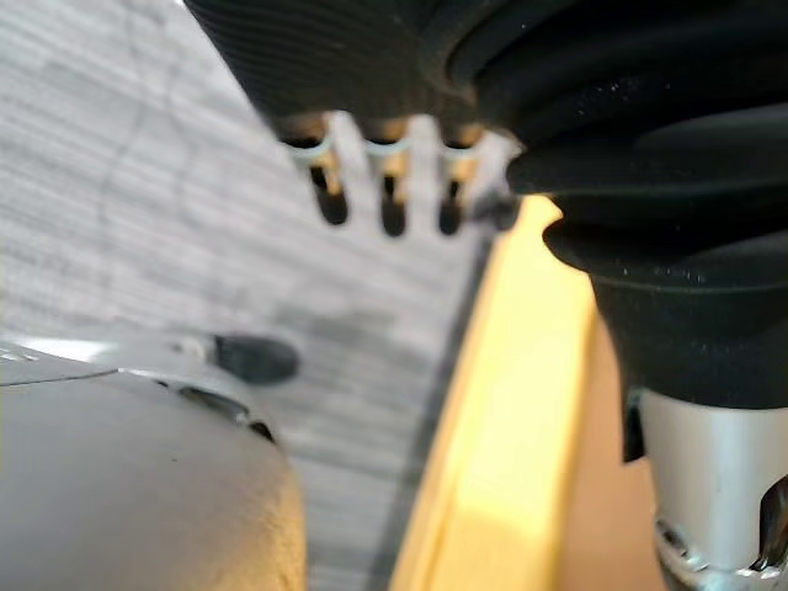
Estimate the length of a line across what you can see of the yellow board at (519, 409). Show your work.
Actual size ≈ 16.0 cm
Edge pixels: (451, 389), (576, 426)
Size in the image = √((576 - 451)² + (426 - 389)²) = 130 px
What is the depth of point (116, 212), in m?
0.483
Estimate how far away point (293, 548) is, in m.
0.146
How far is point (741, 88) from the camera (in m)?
0.045
